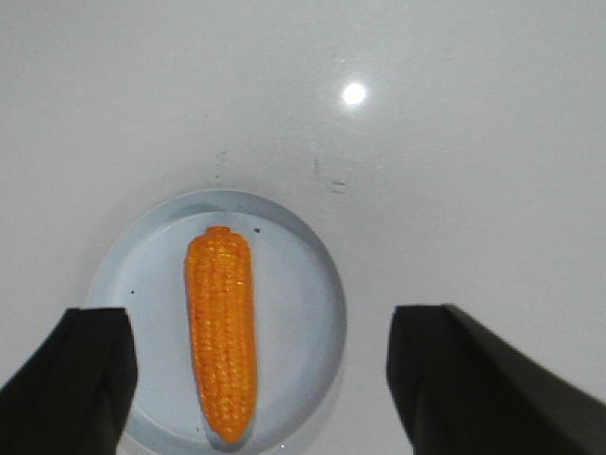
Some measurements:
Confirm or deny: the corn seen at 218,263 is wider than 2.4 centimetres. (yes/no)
Yes
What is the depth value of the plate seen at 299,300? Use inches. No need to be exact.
15 inches
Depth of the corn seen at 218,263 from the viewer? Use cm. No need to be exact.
35 centimetres
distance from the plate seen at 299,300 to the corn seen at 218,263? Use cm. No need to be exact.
7 centimetres
